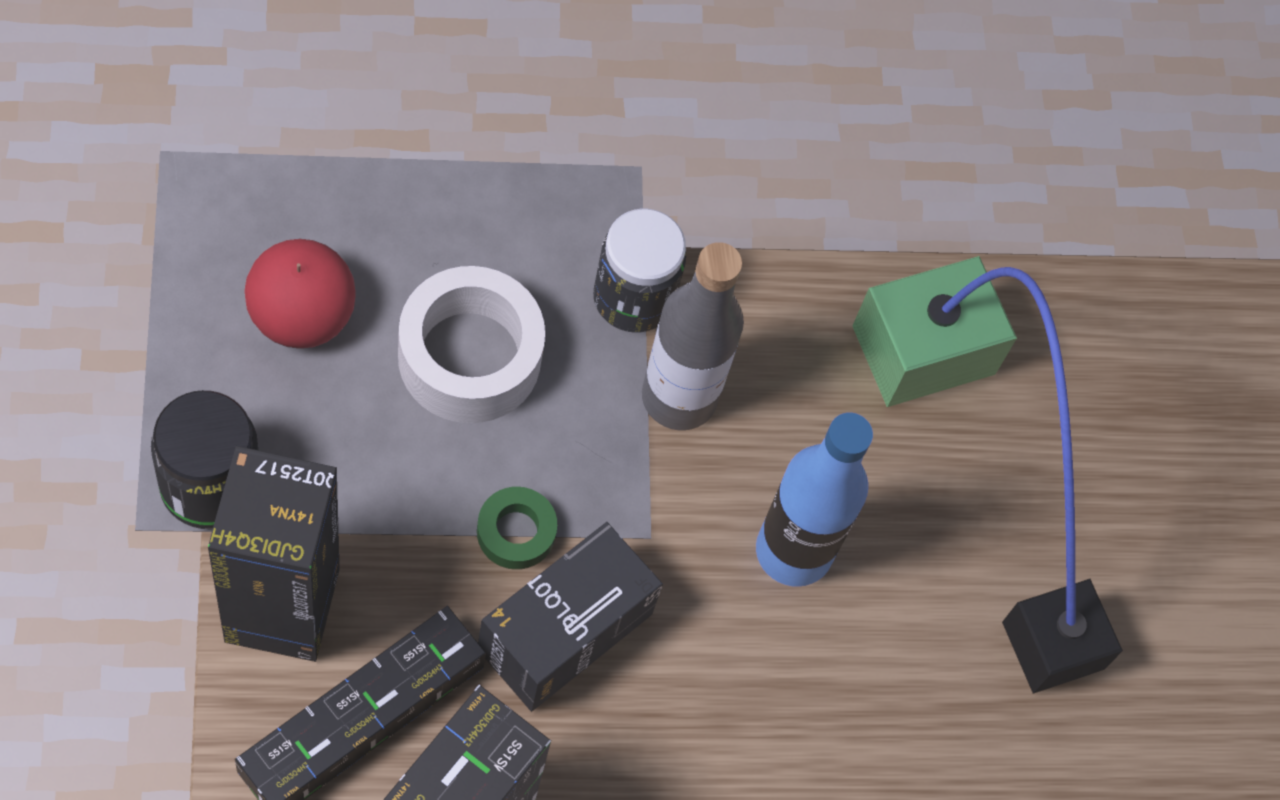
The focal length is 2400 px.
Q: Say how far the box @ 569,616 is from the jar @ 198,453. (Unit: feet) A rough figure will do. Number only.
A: 1
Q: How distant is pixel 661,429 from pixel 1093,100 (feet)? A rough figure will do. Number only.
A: 4
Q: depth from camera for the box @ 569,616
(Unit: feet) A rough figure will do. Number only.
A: 6
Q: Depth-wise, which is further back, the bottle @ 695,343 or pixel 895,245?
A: pixel 895,245
